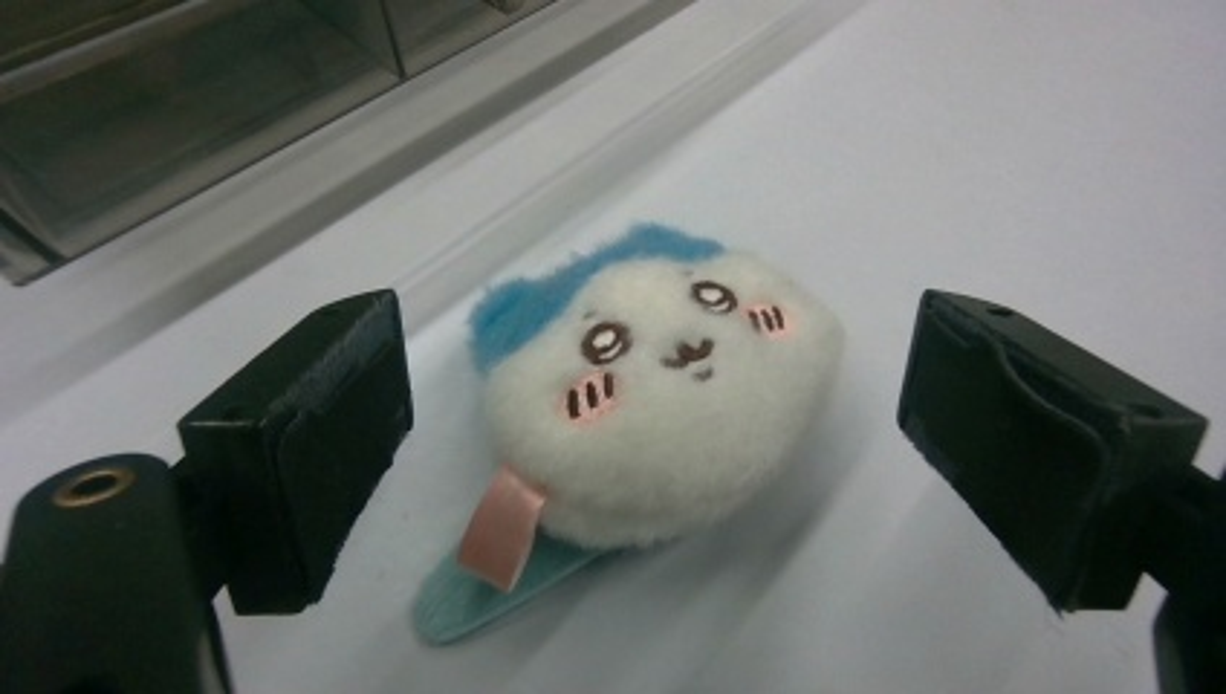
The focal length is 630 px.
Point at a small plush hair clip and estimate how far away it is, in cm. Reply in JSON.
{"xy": [657, 354], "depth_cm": 10.0}
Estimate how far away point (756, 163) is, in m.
0.17
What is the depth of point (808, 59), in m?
0.19
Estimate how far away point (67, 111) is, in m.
0.14
